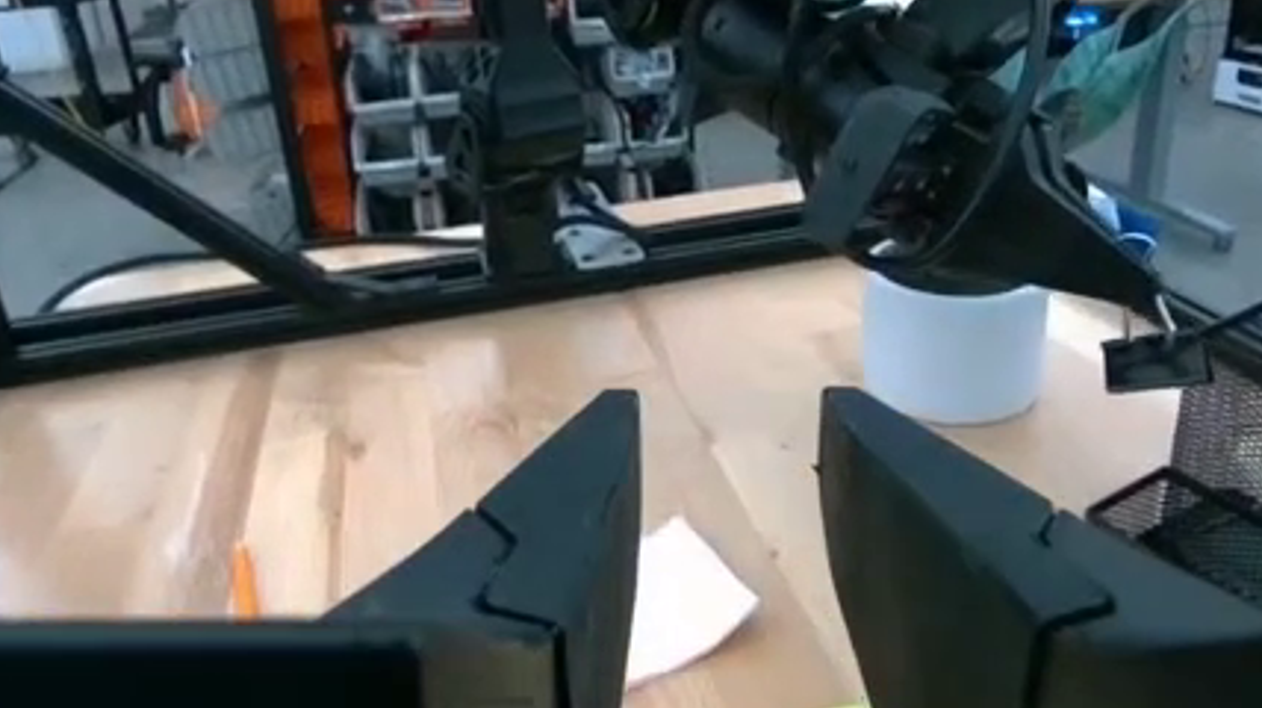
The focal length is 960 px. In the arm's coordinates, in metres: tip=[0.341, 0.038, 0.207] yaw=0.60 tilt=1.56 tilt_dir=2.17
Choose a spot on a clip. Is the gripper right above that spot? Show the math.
Clip: pixel (1151, 355)
Spot straight below the gripper: below the image
Offset right in the image ≈ 0.179 m
Offset up in the image ≈ 0.234 m
Image right, in the arm's axes = (cos(yaw), sin(yaw)) = (cos(0.60), sin(0.60)) = (0.825, 0.565)
Image up, in the arm's axes = (-sin(yaw), cos(yaw)) = (-0.565, 0.825)
Move = offset right × image right + offset up × image up = 0.179 × (0.825, 0.565) + 0.234 × (-0.565, 0.825) = (0.015, 0.294) m
Target = tip + move = (0.341, 0.038) + (0.015, 0.294) = (0.356, 0.332) m
Length of the move = √(0.015² + 0.294²) = 0.294 m
Lined up (within 0.02 m)? 0.294 ≥ 0.02, so no
